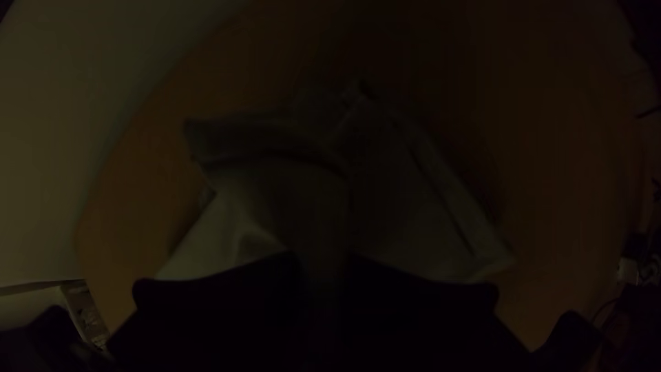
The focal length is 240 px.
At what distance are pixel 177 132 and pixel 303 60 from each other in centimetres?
17.6

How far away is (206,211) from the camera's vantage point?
0.212 m

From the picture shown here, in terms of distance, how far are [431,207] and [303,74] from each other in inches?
6.86

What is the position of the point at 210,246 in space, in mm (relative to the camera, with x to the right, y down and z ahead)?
(-101, 55, 209)

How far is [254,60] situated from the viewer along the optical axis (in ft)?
0.783

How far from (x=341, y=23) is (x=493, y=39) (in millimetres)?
186

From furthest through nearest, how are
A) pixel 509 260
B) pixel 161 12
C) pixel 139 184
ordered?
1. pixel 139 184
2. pixel 161 12
3. pixel 509 260

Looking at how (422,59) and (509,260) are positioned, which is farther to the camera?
(422,59)

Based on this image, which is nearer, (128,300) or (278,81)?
(278,81)

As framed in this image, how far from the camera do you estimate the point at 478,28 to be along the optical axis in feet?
0.599

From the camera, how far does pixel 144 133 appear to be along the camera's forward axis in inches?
10.87

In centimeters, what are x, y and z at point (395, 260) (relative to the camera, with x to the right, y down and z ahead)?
(6.2, 5.5, 17.2)

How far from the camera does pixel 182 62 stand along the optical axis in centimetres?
26.8

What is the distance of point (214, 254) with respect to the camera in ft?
0.680

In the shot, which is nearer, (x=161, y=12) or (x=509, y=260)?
(x=509, y=260)

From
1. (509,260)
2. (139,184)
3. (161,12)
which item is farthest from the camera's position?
(139,184)

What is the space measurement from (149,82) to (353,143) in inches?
12.81

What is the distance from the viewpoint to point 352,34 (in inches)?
8.43

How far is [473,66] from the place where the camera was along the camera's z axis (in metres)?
0.185

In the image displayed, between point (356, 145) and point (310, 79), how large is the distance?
0.093 metres

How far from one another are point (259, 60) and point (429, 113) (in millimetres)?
190

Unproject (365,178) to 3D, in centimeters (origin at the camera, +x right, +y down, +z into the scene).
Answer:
(3.8, -0.8, 18.0)

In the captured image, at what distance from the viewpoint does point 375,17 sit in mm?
209
